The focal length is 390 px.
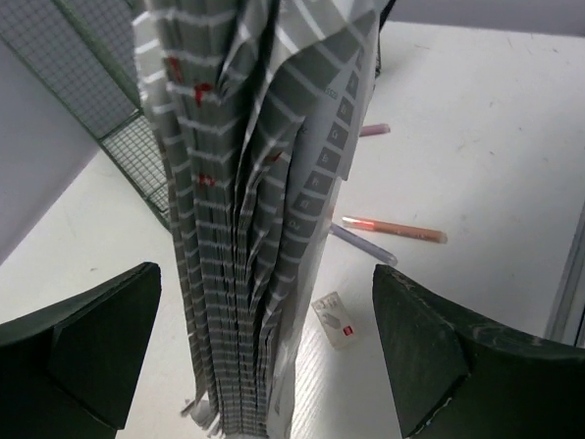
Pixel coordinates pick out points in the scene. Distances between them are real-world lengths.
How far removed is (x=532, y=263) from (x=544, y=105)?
0.227 metres

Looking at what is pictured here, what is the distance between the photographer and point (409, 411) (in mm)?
106

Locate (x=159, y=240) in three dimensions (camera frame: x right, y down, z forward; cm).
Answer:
(-18.9, 2.9, 53.9)

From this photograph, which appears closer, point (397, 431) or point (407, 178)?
point (397, 431)

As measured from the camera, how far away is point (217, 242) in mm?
113

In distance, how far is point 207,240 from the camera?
0.113 meters

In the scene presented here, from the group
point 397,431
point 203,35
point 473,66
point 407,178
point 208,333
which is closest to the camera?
point 203,35

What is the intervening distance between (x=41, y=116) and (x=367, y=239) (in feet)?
1.749

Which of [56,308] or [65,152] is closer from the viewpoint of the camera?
[56,308]

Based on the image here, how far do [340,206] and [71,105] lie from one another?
47.0cm

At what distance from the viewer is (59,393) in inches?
3.17

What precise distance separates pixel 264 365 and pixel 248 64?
0.115 metres

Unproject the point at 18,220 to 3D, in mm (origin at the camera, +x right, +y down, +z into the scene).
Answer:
(-447, 1, 605)

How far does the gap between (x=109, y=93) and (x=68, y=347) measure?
67.5cm

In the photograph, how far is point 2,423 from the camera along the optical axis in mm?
65

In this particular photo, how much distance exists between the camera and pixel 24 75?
55.4 centimetres

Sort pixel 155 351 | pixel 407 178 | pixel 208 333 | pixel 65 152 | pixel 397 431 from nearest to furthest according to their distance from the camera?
pixel 208 333 < pixel 397 431 < pixel 155 351 < pixel 407 178 < pixel 65 152

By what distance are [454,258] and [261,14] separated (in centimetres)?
40.0

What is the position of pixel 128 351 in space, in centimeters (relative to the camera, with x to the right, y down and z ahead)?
(-5.1, 4.1, 11.6)

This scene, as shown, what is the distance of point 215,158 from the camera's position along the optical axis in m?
0.097

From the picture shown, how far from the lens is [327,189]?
0.366 ft

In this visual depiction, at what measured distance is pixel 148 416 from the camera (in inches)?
16.28

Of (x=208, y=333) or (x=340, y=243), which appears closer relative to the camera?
(x=208, y=333)
